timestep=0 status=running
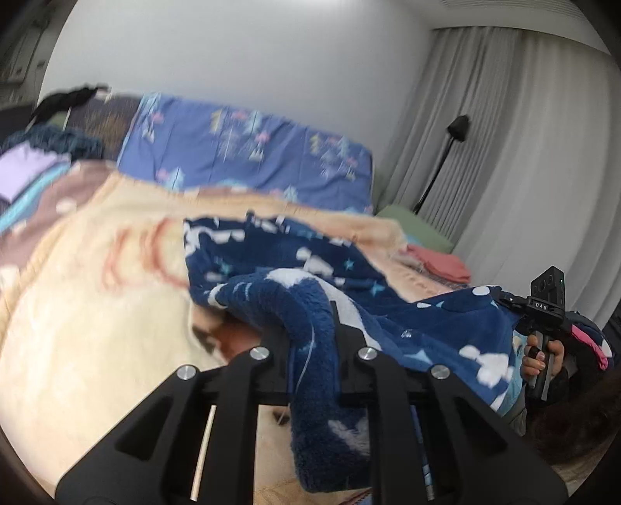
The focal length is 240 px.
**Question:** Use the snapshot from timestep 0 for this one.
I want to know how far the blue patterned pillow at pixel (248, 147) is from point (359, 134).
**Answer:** Around 0.88 m

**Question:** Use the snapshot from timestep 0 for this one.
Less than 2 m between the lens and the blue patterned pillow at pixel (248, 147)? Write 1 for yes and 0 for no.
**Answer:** 1

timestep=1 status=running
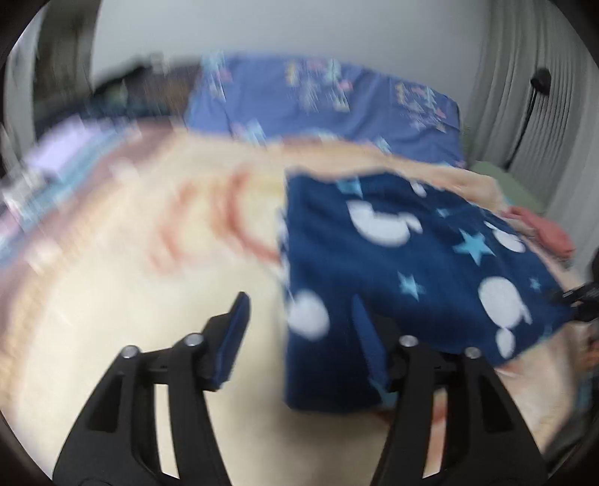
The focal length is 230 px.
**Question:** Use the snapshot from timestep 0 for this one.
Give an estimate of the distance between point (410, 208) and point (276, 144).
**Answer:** Around 1.02 m

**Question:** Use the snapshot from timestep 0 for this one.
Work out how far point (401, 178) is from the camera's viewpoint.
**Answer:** Around 1.66 m

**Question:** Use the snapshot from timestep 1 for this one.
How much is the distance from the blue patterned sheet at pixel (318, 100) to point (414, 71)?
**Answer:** Around 0.75 m

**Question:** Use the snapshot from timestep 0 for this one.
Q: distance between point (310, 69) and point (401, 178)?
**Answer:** Around 1.03 m

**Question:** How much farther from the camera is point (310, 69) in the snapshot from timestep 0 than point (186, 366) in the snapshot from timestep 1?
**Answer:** 1.17 m

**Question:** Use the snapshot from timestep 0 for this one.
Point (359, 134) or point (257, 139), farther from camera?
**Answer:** Point (359, 134)

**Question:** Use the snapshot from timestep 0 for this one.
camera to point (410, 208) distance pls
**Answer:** Around 1.60 m

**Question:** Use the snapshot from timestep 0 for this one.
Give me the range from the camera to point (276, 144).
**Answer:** Around 1.23 m

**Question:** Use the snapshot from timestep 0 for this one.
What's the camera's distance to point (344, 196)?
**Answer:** Around 1.41 m

